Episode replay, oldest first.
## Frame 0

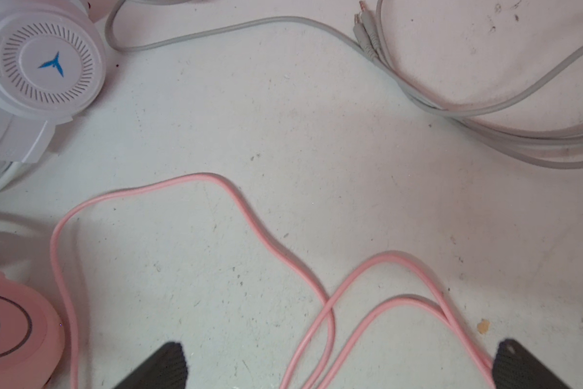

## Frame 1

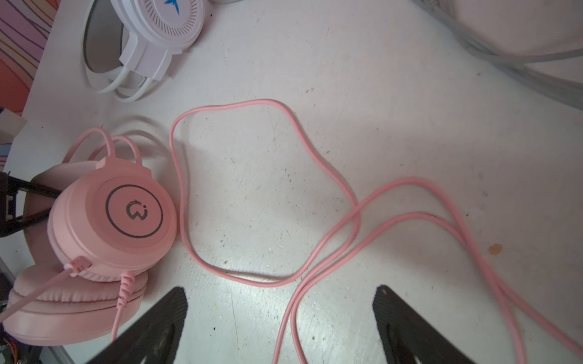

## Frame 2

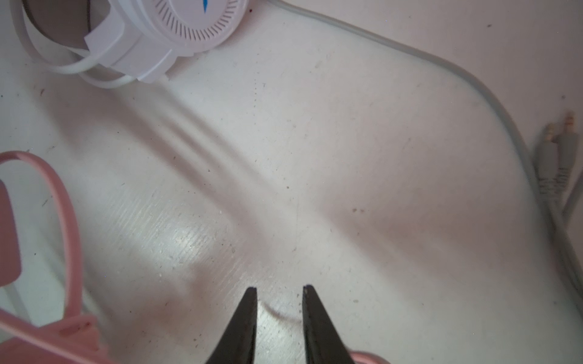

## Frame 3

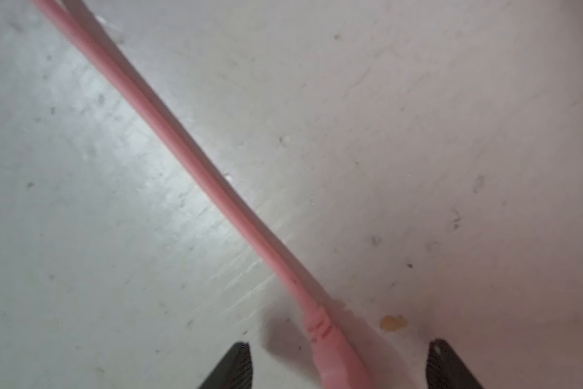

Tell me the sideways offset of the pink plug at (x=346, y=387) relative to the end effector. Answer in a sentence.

The left/right gap between the gripper fingers and the pink plug at (x=346, y=387) measures 0.3 cm to the right.

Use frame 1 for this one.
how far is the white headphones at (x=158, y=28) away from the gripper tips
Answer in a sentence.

The straight-line distance between the gripper tips and the white headphones at (x=158, y=28) is 27.3 cm.

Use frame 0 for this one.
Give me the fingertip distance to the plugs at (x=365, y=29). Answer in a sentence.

The plugs at (x=365, y=29) lies roughly 22.2 cm from the fingertips.

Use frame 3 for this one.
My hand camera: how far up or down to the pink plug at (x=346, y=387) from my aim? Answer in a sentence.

To line the gripper up with the pink plug at (x=346, y=387) in its own frame, it must move 0.8 cm down.

